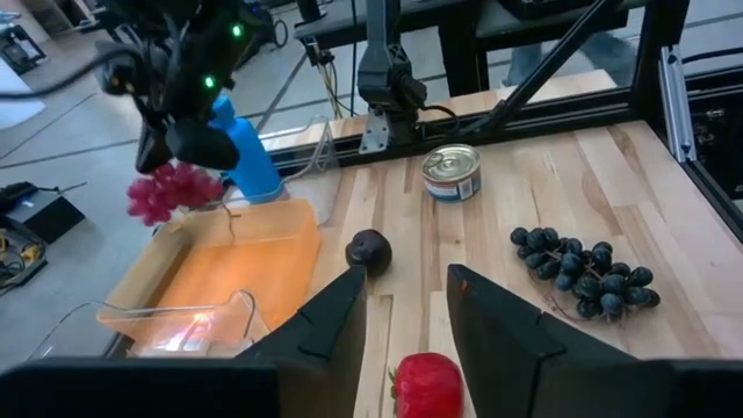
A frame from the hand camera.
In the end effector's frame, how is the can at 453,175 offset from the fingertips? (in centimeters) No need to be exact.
10 centimeters to the right, 7 centimeters down and 41 centimeters forward

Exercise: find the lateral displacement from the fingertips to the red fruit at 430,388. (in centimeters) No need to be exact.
3 centimeters to the right

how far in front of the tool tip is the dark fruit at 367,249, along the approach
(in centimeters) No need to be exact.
around 32 centimeters

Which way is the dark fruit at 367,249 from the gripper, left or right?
left

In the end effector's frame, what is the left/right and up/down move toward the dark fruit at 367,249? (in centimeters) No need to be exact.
2 centimeters to the left and 14 centimeters down

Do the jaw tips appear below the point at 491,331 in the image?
no

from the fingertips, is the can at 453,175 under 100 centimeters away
yes

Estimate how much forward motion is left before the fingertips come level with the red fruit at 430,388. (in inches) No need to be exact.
around 5 inches

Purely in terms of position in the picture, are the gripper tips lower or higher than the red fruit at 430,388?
higher

